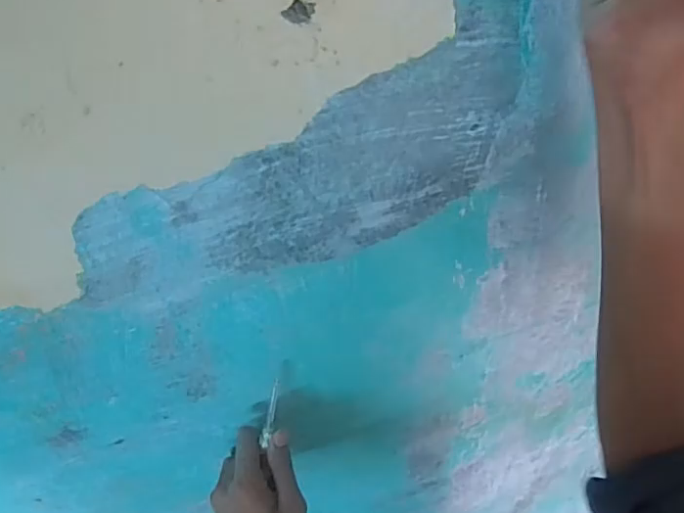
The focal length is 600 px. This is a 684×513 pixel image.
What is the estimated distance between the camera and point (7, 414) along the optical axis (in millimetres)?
410

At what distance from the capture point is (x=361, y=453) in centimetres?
61.9

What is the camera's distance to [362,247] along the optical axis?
408mm

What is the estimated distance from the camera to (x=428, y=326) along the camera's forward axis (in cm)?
49.1

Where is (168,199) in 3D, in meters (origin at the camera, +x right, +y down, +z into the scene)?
(-0.099, -0.034, 0.335)

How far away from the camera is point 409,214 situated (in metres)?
0.40

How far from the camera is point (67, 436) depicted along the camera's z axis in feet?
1.48

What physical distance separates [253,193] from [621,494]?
0.29 meters

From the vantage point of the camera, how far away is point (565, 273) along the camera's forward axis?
19.30 inches

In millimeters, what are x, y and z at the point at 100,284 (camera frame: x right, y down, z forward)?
(-152, 15, 358)

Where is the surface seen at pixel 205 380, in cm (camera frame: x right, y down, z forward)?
(-10.7, 9.5, 45.5)

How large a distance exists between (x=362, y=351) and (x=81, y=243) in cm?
24.7

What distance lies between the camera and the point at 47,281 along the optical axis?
13.32 inches

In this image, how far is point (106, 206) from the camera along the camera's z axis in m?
0.32
